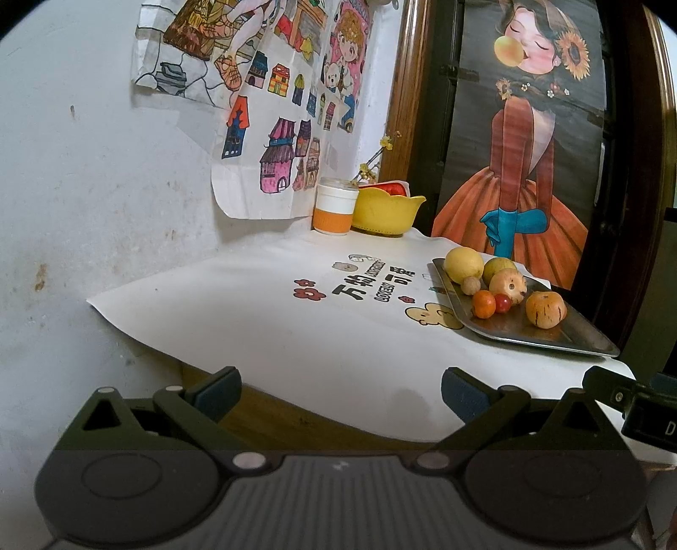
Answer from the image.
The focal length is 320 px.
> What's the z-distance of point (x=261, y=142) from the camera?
14.4 in, roughly.
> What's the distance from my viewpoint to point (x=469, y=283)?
Approximately 14.7 in.
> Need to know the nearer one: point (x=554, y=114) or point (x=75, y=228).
Point (x=75, y=228), it seems.
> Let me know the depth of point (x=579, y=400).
It's about 2.9 in away.
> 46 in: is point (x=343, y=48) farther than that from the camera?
no
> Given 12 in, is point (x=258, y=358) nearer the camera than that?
yes
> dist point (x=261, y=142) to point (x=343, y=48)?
It comes to 14.1 in.
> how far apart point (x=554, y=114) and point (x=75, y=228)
I get 49.5 in.
